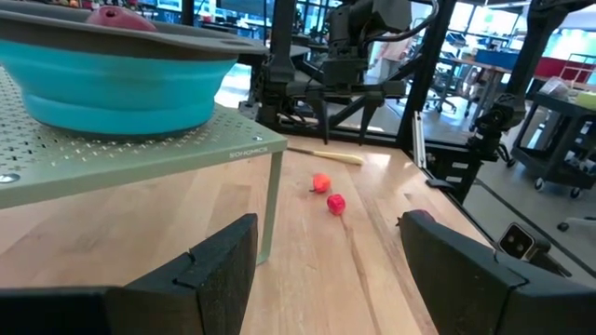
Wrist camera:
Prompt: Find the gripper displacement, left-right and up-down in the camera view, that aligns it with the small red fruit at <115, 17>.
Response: left 11.9 cm and up 8.0 cm

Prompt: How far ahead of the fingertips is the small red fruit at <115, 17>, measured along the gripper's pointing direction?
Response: 9.8 cm

